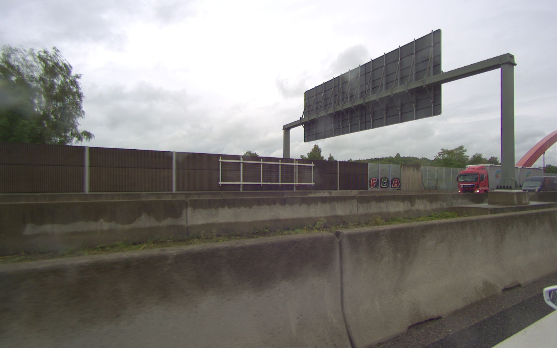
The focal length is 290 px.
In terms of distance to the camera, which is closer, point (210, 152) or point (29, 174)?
point (29, 174)

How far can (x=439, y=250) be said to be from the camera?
342cm

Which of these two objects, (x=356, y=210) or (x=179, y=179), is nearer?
(x=356, y=210)

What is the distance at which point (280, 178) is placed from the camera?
28976mm

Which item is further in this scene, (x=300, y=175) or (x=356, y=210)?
(x=300, y=175)

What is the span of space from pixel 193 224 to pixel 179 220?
1.18 feet

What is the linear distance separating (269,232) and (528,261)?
17.7ft

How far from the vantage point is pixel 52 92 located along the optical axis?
3474 cm

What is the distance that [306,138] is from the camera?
2854cm

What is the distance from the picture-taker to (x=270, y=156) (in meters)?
28.4

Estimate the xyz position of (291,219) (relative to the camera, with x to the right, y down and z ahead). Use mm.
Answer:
(334, 1297, 8865)

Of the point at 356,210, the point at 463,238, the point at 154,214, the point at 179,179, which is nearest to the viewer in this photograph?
the point at 463,238

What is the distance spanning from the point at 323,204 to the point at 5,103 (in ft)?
103

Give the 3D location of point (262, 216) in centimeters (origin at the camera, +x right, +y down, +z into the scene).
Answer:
(-53, 113, 838)

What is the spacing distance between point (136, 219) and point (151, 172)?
1762cm

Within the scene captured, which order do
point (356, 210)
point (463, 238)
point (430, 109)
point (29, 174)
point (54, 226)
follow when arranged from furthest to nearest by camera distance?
point (29, 174) → point (430, 109) → point (356, 210) → point (54, 226) → point (463, 238)

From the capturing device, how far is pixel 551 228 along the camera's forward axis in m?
5.29

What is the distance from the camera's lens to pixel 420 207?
1233 centimetres

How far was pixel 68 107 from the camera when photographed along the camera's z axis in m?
33.4

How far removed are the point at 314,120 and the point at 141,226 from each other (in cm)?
2246

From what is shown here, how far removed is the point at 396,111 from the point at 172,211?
56.2 ft

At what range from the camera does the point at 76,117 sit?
34719 mm

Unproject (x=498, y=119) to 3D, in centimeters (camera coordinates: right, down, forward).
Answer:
(1037, -259, 1357)
